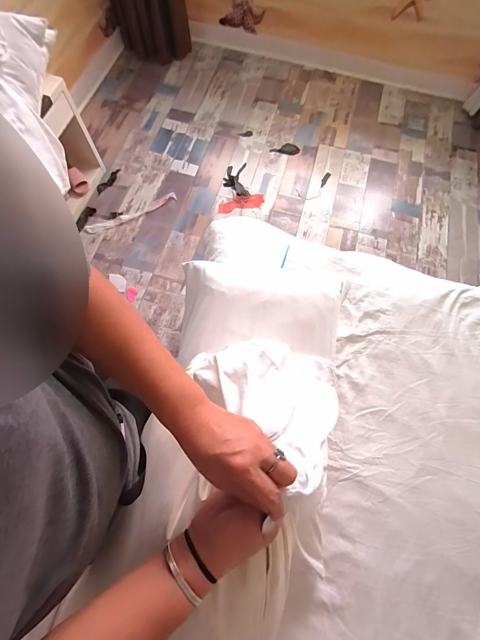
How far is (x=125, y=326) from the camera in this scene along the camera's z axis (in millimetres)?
302

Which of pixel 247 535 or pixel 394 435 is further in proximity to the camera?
pixel 394 435

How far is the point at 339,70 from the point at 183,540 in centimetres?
274.1

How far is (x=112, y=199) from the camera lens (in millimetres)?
1576

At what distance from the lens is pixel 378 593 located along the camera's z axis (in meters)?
0.624

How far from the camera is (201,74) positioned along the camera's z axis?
2015 mm

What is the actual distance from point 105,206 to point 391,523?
1833mm

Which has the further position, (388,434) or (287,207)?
(287,207)

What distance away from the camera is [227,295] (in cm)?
67.8

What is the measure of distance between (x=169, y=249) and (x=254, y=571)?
1391 mm

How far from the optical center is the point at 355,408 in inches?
29.90

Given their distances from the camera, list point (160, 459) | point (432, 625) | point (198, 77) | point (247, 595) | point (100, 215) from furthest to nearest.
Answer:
point (198, 77)
point (100, 215)
point (432, 625)
point (160, 459)
point (247, 595)

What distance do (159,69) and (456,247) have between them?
2384 millimetres

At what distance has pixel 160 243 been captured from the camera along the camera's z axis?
57.30 inches

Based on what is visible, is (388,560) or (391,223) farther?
(391,223)

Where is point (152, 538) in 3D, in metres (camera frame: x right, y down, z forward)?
(-0.110, 0.276, 0.346)

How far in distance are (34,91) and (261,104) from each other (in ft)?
4.865

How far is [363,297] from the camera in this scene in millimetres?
847

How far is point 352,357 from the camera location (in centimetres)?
80.3

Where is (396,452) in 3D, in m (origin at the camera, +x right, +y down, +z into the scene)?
(0.410, 0.347, 0.717)

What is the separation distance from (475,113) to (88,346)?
8.345 ft

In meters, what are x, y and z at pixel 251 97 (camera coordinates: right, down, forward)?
(0.085, -1.587, 1.957)

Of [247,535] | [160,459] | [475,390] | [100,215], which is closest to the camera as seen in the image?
[247,535]
